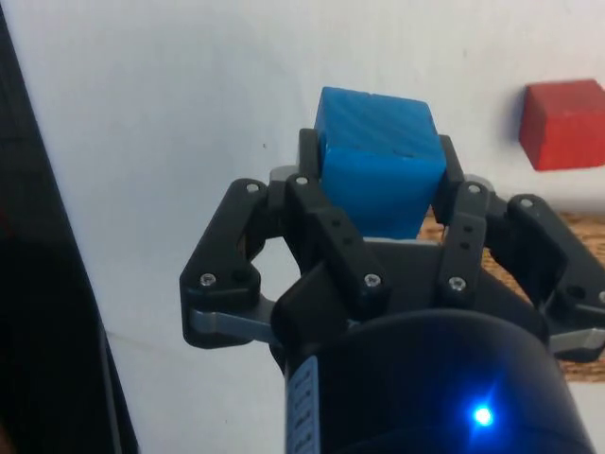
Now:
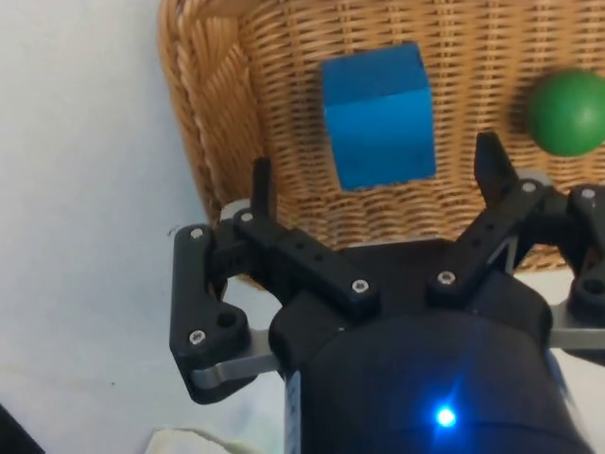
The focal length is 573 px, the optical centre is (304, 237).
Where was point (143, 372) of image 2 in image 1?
[253, 415]
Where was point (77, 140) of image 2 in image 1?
[281, 269]
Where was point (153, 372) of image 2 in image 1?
[261, 416]
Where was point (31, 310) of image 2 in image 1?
[196, 365]
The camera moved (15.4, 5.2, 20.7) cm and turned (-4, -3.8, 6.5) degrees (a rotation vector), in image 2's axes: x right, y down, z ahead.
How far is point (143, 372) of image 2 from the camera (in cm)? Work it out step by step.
In image 1: (253, 415)
Lens distortion: small
Corrected for the turn = (253, 415) rotated by (4, 3.8, -6.5) degrees = (309, 374)
Shift in x = 309 − 143 = 166 px
Pixels from centre = 309 − 304 = 5 px
Depth = (focal length × move right − pixels from centre × move ahead) ÷ shift = (573 × 15.4 − 5 × 20.7) ÷ 166 = (8824.2 − 103.5) ÷ 166 = 8720.7 ÷ 166 = 52.5 cm
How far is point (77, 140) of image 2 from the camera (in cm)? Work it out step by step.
In image 1: (281, 269)
Lens distortion: small
Corrected for the turn = (281, 269) rotated by (4, 3.8, -6.5) degrees = (320, 229)
Shift in x = 320 − 77 = 243 px
Pixels from centre = 320 − 304 = 16 px
Depth = (focal length × move right − pixels from centre × move ahead) ÷ shift = (573 × 15.4 − 16 × 20.7) ÷ 243 = (8824.2 − 331.2) ÷ 243 = 8493 ÷ 243 = 35.0 cm
